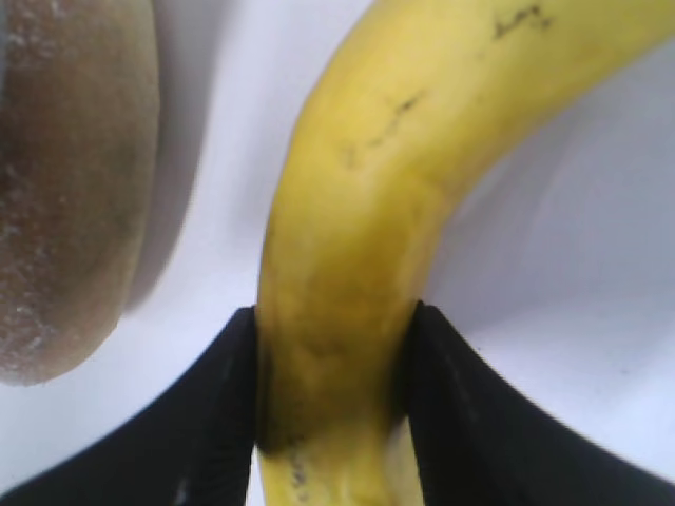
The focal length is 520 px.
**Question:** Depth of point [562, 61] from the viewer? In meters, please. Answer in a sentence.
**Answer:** The distance from the camera to point [562, 61] is 0.075 metres.

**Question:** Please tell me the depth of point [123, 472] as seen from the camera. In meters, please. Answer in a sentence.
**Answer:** The range from the camera to point [123, 472] is 0.062 metres.

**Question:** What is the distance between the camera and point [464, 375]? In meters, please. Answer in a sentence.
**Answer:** Point [464, 375] lies at roughly 0.087 metres from the camera.

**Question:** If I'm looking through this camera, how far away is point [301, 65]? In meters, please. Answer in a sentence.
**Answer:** From the lens, point [301, 65] is about 0.125 metres away.

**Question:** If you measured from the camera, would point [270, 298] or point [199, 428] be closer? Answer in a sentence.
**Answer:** Comparing point [270, 298] and point [199, 428], the smaller distance from the camera belongs to point [199, 428].

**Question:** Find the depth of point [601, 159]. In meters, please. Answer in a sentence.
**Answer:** The estimated depth of point [601, 159] from the camera is 0.110 metres.

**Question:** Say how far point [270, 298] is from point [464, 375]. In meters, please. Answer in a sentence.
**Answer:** Point [270, 298] and point [464, 375] are 0.037 metres apart.

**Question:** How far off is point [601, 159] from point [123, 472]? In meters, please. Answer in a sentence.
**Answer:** The vector from point [123, 472] to point [601, 159] has a length of 0.104 metres.

